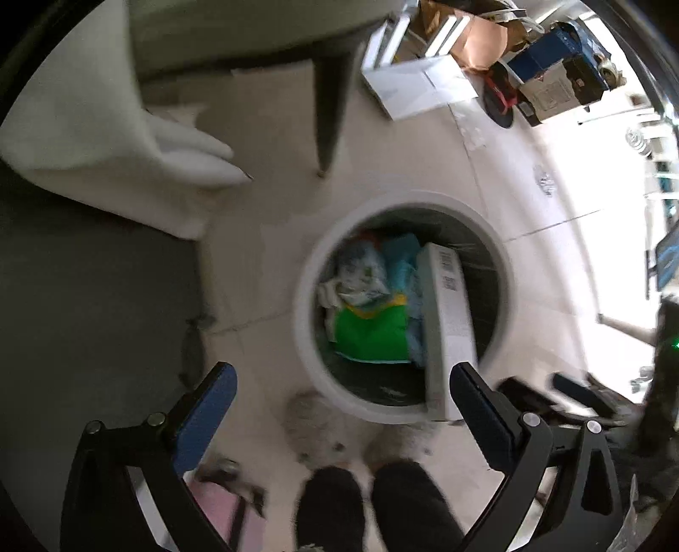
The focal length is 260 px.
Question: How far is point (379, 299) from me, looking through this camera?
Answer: I'd estimate 11.2 inches.

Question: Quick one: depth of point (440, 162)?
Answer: It's about 18.4 inches away.

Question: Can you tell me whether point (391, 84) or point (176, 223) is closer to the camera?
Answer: Point (176, 223).

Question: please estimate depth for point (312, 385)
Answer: I'd estimate 20.5 inches.

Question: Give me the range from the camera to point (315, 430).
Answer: 18.7 inches.

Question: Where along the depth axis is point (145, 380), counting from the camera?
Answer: Estimated at 10.7 inches.

